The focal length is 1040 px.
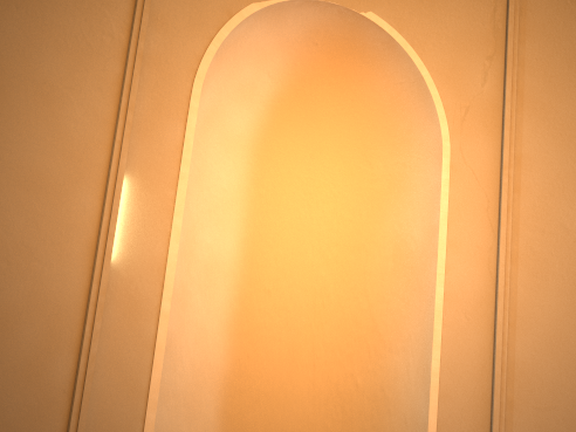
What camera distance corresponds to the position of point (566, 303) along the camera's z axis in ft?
11.7

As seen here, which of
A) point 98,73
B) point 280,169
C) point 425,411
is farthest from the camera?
point 280,169

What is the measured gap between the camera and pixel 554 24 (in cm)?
387

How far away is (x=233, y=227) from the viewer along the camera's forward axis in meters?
3.80

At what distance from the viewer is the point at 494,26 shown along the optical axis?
12.6 feet

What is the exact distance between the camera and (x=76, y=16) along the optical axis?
3193 millimetres

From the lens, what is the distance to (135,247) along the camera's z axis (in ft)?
10.4

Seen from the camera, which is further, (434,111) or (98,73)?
(434,111)

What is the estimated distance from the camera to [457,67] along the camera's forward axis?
376cm

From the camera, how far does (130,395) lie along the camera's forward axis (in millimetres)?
3063

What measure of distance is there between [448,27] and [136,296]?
155 centimetres

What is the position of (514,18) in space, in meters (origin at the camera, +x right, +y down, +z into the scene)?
(0.85, -0.74, 3.84)

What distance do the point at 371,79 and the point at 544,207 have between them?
31.7 inches

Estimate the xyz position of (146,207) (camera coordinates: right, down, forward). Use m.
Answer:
(-0.43, -0.03, 3.21)

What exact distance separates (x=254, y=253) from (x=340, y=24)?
35.3 inches

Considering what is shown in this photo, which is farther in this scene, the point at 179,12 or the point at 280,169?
the point at 280,169

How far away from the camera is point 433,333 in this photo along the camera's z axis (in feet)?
11.4

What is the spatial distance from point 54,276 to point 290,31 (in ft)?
4.41

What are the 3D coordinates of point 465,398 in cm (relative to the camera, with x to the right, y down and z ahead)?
(59, 61, 344)

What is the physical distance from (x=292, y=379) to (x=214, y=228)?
610mm

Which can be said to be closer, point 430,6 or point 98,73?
point 98,73

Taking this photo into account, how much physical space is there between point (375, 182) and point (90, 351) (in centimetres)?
137

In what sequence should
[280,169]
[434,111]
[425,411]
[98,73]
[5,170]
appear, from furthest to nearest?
[280,169]
[434,111]
[425,411]
[98,73]
[5,170]
